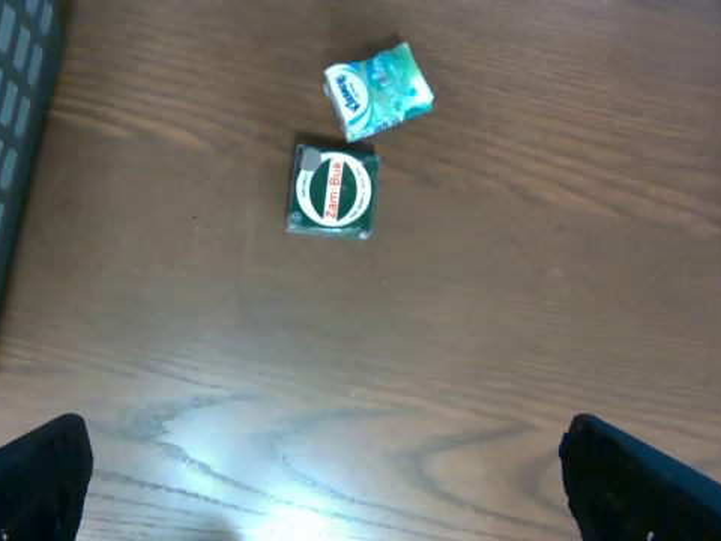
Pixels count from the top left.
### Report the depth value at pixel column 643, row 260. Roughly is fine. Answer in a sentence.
The depth is 43 cm.

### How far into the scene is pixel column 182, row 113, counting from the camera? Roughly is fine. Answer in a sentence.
That's 37 cm.

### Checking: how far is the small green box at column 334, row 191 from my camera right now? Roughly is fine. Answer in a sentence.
Its depth is about 36 cm.

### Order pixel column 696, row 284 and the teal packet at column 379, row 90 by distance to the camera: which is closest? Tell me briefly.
Going with the teal packet at column 379, row 90.

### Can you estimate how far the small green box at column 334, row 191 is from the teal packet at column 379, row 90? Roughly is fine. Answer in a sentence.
That's roughly 8 cm.

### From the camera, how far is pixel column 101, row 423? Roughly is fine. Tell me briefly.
Looks like 34 cm.

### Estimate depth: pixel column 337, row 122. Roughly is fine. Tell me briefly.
39 cm.

